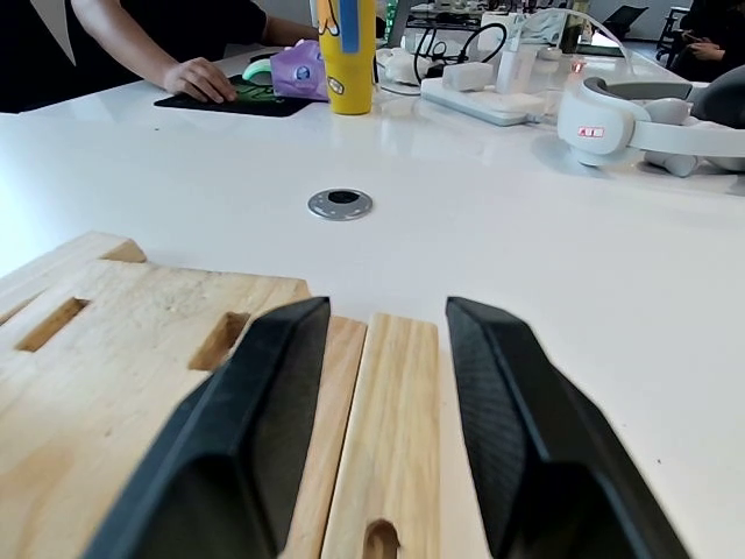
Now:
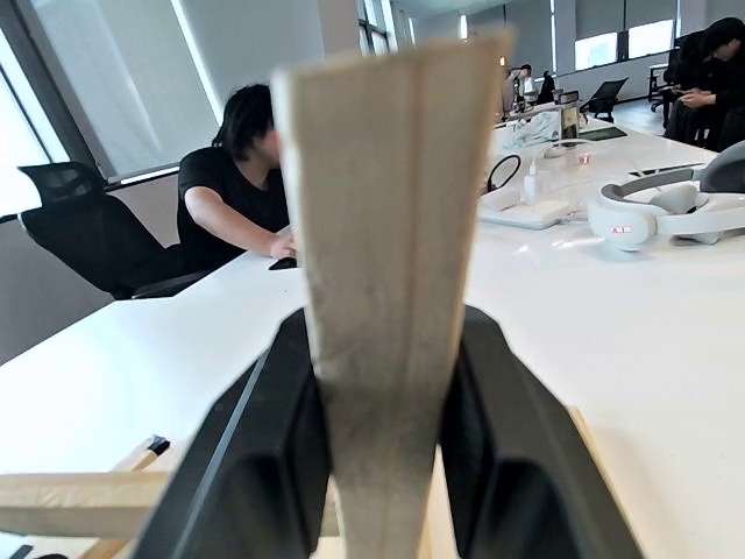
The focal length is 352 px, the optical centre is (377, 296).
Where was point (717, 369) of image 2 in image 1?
[649, 315]
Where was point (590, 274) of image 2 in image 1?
[538, 181]
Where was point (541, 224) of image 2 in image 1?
[504, 117]
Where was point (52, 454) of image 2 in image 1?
out of view
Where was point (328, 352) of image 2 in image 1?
moved
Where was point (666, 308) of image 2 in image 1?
[610, 233]
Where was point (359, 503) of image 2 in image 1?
moved
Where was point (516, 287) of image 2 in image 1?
[446, 179]
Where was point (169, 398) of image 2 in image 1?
out of view
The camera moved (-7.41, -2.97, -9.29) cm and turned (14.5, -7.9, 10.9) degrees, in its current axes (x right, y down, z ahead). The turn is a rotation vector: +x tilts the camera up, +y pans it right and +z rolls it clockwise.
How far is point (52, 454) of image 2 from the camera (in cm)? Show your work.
Same point in image 1: out of view, so can't triangulate
Estimated depth ≈ 36.5 cm
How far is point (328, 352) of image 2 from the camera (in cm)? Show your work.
Same point in image 1: it moved, so can't triangulate
Estimated depth ≈ 6.0 cm
